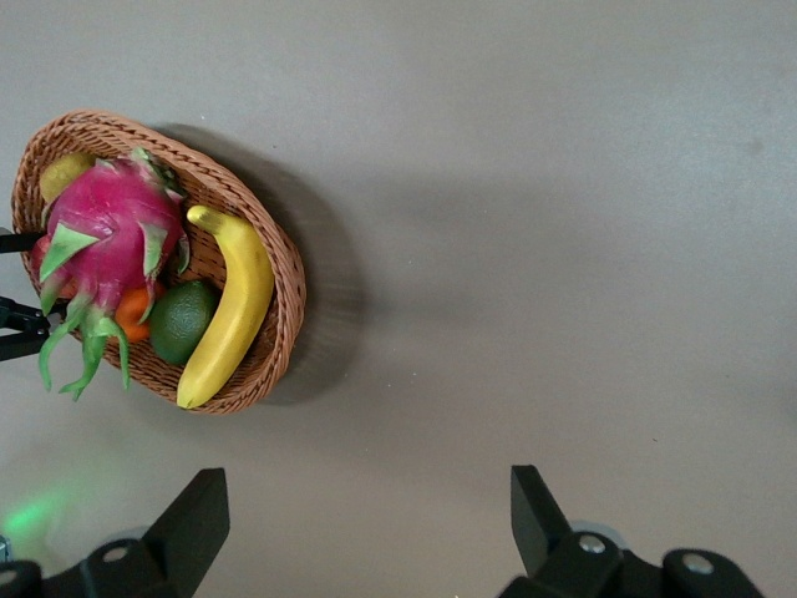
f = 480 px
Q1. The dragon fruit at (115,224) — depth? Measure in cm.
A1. Roughly 40.8 centimetres from the viewpoint.

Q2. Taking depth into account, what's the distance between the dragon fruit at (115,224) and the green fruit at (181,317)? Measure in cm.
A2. approx 9.7 centimetres

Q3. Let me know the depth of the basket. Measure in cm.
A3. It's roughly 43.7 centimetres from the lens.

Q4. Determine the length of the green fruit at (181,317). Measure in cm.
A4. About 8.1 centimetres.

